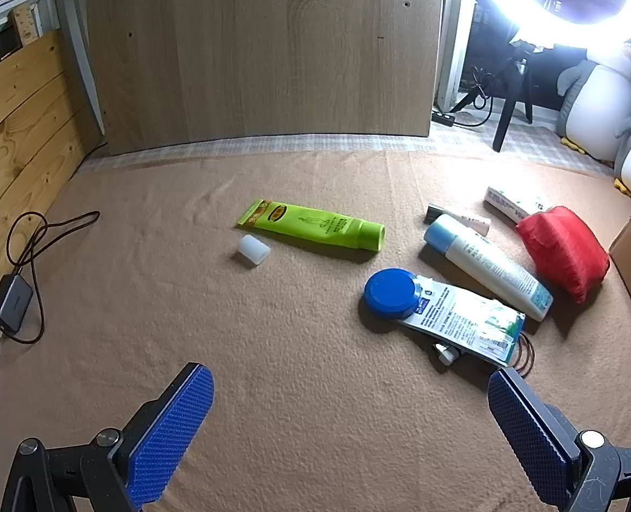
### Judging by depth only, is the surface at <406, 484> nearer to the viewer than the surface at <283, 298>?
yes

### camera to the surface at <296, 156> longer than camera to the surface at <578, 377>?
yes

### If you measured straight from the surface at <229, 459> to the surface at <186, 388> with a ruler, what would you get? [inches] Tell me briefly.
About 6 inches, straight-line.

